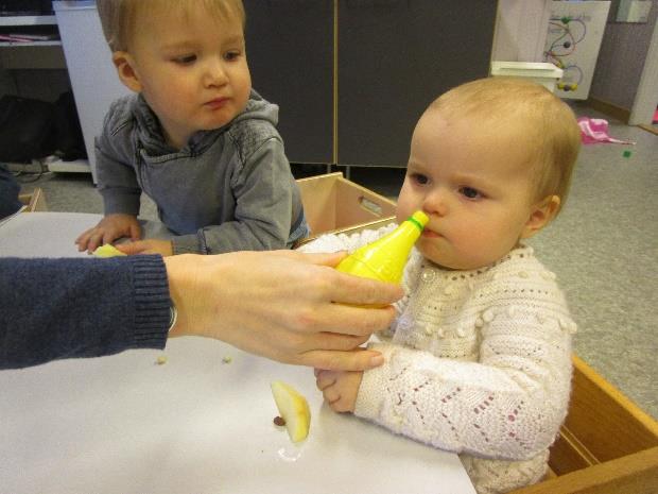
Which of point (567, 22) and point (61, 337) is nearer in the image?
point (61, 337)

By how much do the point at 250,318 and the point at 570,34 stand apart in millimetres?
4043

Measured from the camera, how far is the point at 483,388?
428 mm

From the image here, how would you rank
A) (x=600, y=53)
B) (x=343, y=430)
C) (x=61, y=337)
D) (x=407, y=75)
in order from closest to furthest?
(x=61, y=337)
(x=343, y=430)
(x=407, y=75)
(x=600, y=53)

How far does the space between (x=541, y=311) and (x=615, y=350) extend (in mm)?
949

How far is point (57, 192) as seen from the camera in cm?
222

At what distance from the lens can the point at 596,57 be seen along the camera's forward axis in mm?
3689

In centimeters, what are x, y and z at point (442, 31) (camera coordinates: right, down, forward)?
(42, -81, 178)

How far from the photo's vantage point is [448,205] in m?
0.52

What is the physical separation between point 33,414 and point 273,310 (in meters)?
0.27

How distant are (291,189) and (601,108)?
372 cm

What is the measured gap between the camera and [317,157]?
6.88ft

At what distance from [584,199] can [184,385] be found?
212 centimetres

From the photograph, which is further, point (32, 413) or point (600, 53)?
point (600, 53)

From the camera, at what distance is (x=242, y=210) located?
2.56 feet

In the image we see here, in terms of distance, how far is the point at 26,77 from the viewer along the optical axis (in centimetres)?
256

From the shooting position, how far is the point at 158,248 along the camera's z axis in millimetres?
746

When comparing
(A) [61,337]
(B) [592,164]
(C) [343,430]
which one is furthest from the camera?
(B) [592,164]

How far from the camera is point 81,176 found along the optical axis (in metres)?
2.41

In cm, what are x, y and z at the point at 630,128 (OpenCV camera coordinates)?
(207, -81, 325)

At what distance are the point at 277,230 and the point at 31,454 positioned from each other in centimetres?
45

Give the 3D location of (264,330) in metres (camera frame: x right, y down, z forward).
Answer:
(-0.06, 0.07, 0.41)

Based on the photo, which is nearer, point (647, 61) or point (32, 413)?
point (32, 413)
